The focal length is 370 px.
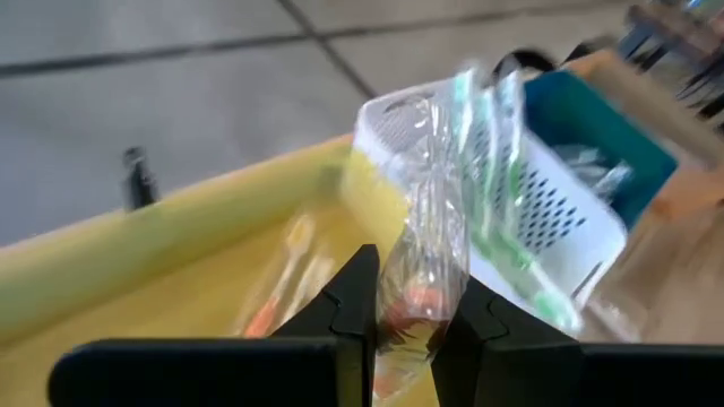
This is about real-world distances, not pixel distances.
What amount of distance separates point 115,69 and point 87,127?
33.9 centimetres

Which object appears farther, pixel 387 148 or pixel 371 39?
pixel 371 39

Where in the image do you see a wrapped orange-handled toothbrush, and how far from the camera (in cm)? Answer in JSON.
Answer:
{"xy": [429, 262], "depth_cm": 7.5}

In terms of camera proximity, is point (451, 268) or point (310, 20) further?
point (310, 20)

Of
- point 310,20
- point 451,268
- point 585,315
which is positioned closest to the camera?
point 451,268

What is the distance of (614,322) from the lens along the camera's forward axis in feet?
1.137

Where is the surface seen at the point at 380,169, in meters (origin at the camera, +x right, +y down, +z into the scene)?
(0.012, -0.027, 0.258)

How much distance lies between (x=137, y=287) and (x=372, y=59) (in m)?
2.157

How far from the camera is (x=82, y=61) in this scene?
1417 mm

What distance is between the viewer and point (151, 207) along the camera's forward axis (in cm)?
20.3

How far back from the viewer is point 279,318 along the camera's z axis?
0.236m

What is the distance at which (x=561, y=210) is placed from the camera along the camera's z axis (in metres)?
0.312

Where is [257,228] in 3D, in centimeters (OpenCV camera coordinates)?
(-7.7, 1.6, 26.3)

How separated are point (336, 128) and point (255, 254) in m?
1.493

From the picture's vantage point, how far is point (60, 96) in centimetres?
129.0

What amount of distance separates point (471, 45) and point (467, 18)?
47.1 cm

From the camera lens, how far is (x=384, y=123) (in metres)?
0.289

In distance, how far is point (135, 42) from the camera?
5.186 feet
